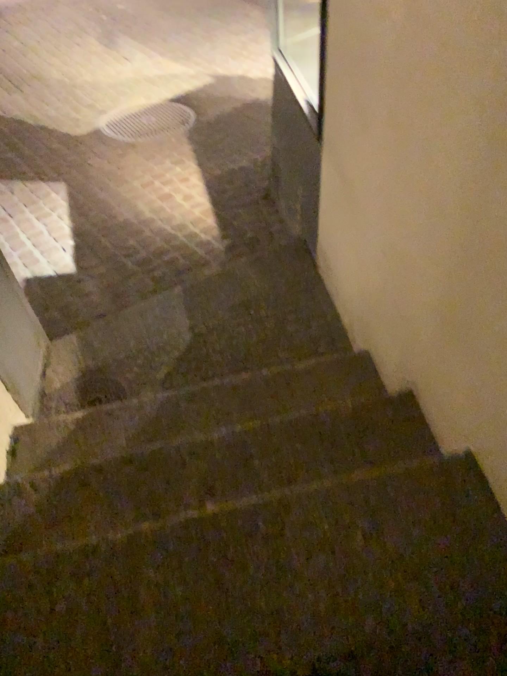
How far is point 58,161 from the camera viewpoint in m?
3.88

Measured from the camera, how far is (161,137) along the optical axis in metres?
4.14

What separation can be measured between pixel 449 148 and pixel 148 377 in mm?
1460

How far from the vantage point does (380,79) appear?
1.50 meters

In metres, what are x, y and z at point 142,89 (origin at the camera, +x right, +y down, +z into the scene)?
(-0.96, -2.10, 4.85)

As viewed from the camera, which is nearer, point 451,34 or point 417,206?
point 451,34

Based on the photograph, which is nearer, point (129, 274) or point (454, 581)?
point (454, 581)

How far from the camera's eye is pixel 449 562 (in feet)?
3.76

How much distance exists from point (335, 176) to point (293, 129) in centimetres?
75

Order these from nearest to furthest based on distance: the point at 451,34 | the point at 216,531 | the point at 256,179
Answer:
the point at 451,34 < the point at 216,531 < the point at 256,179

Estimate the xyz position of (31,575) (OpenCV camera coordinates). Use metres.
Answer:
(-0.48, 0.54, 1.22)

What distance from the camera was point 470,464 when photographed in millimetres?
1293

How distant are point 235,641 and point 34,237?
105 inches

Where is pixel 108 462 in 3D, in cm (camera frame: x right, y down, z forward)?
(-42, 39, 164)

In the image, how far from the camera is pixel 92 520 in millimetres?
1439

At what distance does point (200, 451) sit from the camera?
1657mm

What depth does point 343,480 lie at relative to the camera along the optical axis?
57.2 inches

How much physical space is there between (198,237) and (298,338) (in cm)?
108

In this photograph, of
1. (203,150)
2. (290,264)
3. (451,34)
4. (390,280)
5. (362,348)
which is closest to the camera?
(451,34)

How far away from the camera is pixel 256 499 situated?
4.55 ft

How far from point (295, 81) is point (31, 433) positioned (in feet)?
6.60

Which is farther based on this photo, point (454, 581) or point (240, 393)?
point (240, 393)

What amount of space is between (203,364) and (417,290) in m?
1.04
